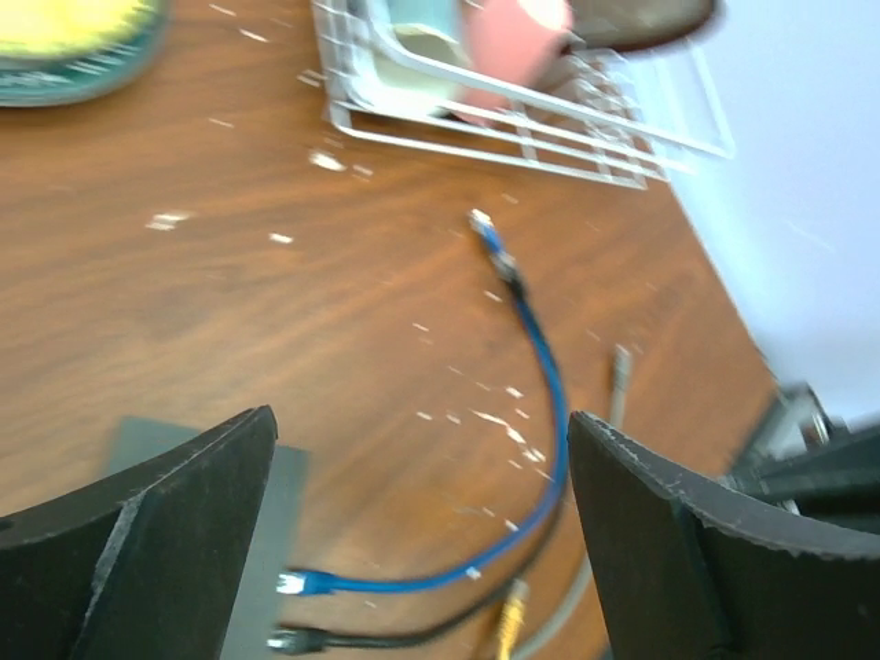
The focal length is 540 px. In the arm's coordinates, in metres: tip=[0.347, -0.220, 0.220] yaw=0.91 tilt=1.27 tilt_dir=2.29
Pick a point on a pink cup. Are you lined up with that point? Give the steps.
Pink cup: at (514, 35)
Where the gripper would land, going straight down: (247, 486)
Gap right in the picture ≈ 0.126 m
Gap up in the picture ≈ 0.325 m
Picture right, in the arm's axes = (cos(yaw), sin(yaw)) = (cos(0.91), sin(0.91)) = (0.614, 0.790)
Picture up, in the arm's axes = (-sin(yaw), cos(yaw)) = (-0.790, 0.614)
Move = gap right × picture right + gap up × picture up = 0.126 × (0.614, 0.790) + 0.325 × (-0.790, 0.614) = (-0.179, 0.299) m
Goal = tip + move = (0.347, -0.220) + (-0.179, 0.299) = (0.168, 0.079) m
Length of the move = √((-0.179)² + 0.299²) = 0.348 m
Lined up (within 0.02 m)? 0.348 ≥ 0.02, so no
